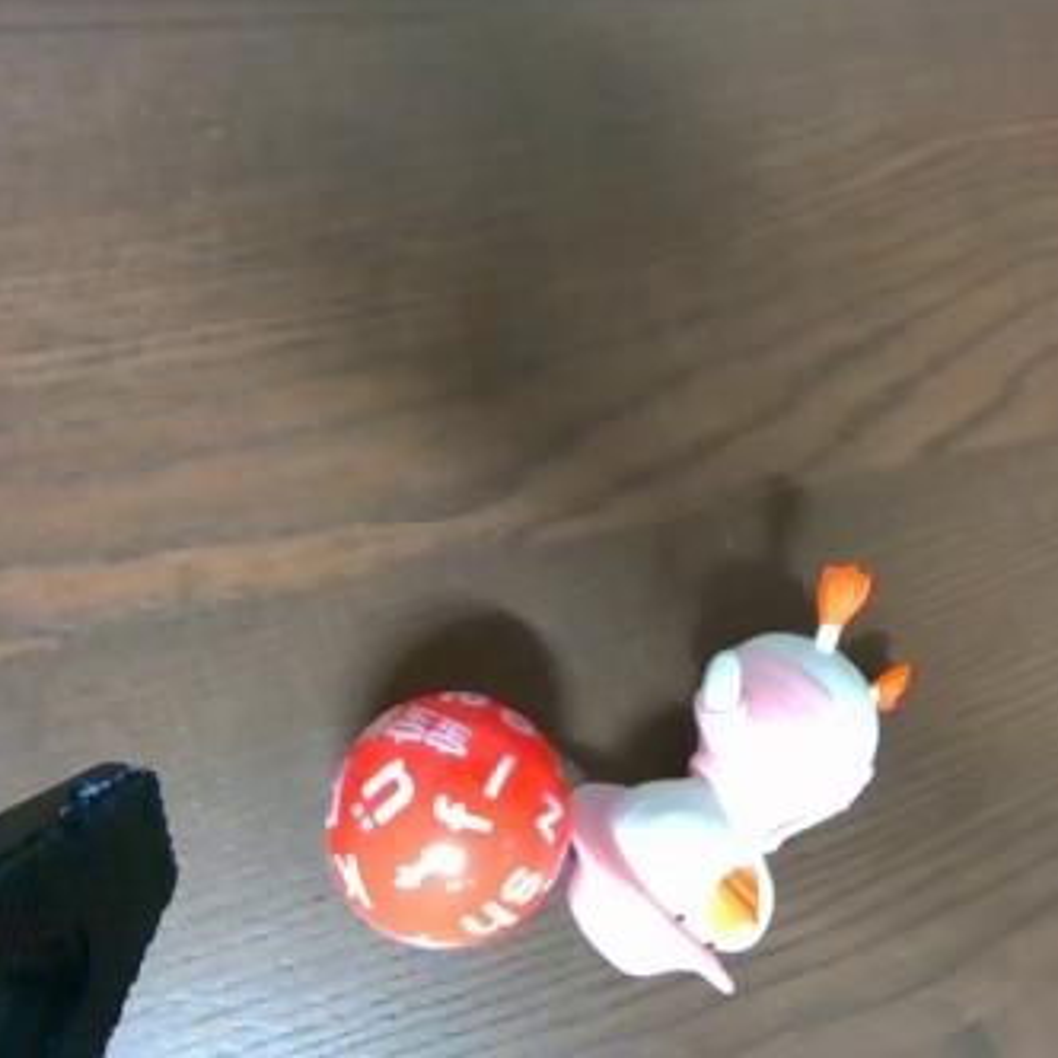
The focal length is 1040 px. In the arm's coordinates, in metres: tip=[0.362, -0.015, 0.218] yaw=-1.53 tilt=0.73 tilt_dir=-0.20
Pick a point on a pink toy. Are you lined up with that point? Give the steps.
Pink toy: at (673, 836)
Going straight down, the gripper lands at: (500, 805)
Gap right in the image ≈ 0.048 m
Gap up in the image ≈ -0.009 m
Image right, in the arm's axes = (cos(yaw), sin(yaw)) = (cos(-1.53), sin(-1.53)) = (0.041, -0.999)
Image up, in the arm's axes = (-sin(yaw), cos(yaw)) = (0.999, 0.041)
Move = gap right · image right + gap up · image up = 0.048 · (0.041, -0.999) + (-0.009) · (0.999, 0.041) = (-0.007, -0.048) m
Goal = tip + move = (0.362, -0.015) + (-0.007, -0.048) = (0.355, -0.063) m
Length of the move = √((-0.007)² + (-0.048)²) = 0.049 m
Lined up (within 0.02 m)? 0.049 ≥ 0.02, so no
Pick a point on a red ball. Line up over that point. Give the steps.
Red ball: at (447, 823)
Going straight down, the gripper lands at: (500, 805)
Gap right in the image ≈ -0.012 m
Gap up in the image ≈ -0.005 m
Image right, in the arm's axes = (cos(yaw), sin(yaw)) = (cos(-1.53), sin(-1.53)) = (0.041, -0.999)
Image up, in the arm's axes = (-sin(yaw), cos(yaw)) = (0.999, 0.041)
Move = gap right · image right + gap up · image up = -0.012 · (0.041, -0.999) + (-0.005) · (0.999, 0.041) = (-0.005, 0.012) m
Goal = tip + move = (0.362, -0.015) + (-0.005, 0.012) = (0.357, -0.003) m
Length of the move = √((-0.005)² + 0.012²) = 0.013 m
Lined up before the move (within 0.02 m)? 0.013 < 0.02, so yes
